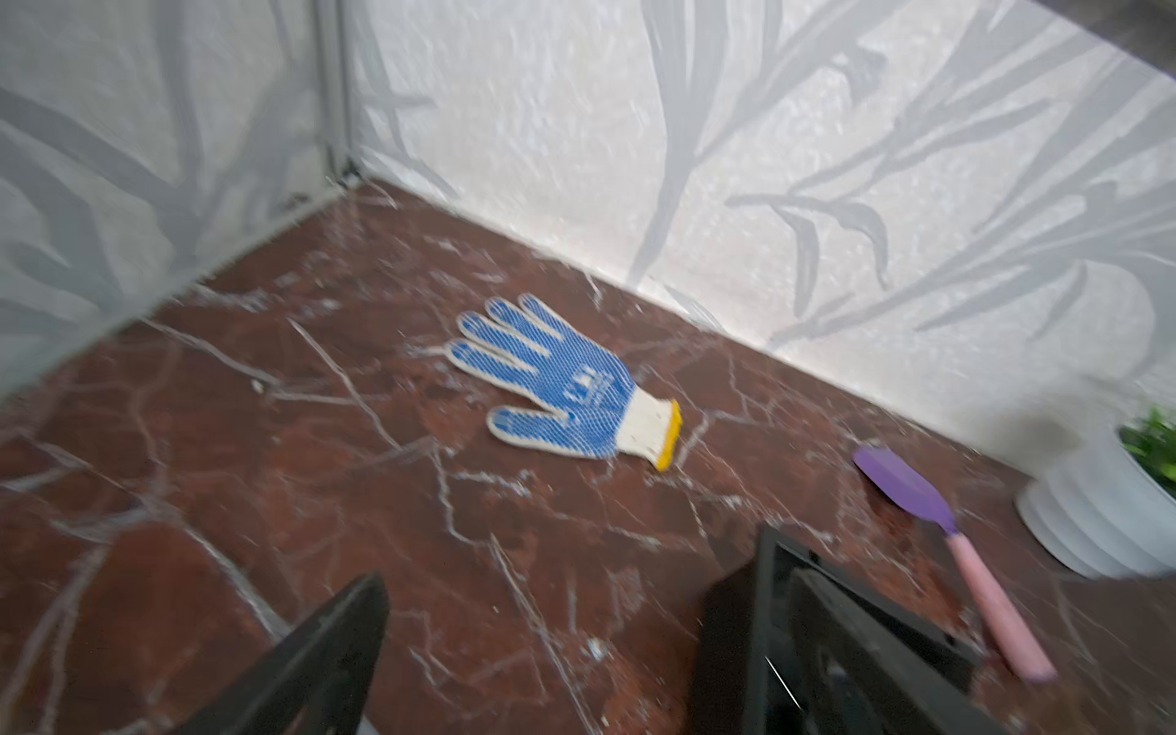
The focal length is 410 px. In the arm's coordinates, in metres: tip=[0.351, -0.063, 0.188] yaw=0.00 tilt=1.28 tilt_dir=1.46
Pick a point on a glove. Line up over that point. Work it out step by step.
Glove: at (524, 350)
Where the gripper would land: (467, 724)
Error right in the picture ≈ 0.003 m
Error up in the picture ≈ 0.250 m
Picture right, in the arm's axes = (cos(yaw), sin(yaw)) = (cos(0.00), sin(0.00)) = (1.000, 0.000)
Picture up, in the arm's axes = (-sin(yaw), cos(yaw)) = (0.000, 1.000)
Move = error right × picture right + error up × picture up = 0.003 × (1.000, 0.000) + 0.250 × (0.000, 1.000) = (0.003, 0.250) m
New position = tip + move = (0.351, -0.063) + (0.003, 0.250) = (0.354, 0.187) m
Distance to move = √(0.003² + 0.250²) = 0.250 m
Lined up before moving (within 0.02 m)? 0.250 ≥ 0.02, so no
